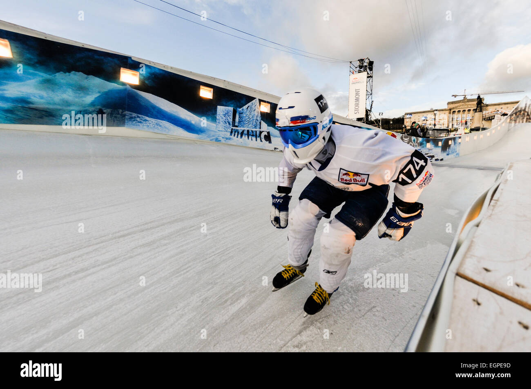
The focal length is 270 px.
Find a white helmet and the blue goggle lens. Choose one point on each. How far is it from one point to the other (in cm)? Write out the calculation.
White helmet: pixel (304, 123), depth ≈ 117.2 cm
Blue goggle lens: pixel (298, 134), depth ≈ 119.7 cm
Difference in the image plane ≈ 4.8 cm
Depth difference = 119.7 - 117.2 = 2.5 cm
Straight-line distance = sqrt(difference in the image plane^2 + depth difference^2) = sqrt(4.8^2 + 2.5^2) = 5.4 cm
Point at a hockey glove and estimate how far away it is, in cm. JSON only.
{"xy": [398, 223], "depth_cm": 124.2}
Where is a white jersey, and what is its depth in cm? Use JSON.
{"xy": [364, 163], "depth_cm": 118.5}
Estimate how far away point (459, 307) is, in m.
0.657
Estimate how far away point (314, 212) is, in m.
1.331
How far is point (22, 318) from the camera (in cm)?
105.3
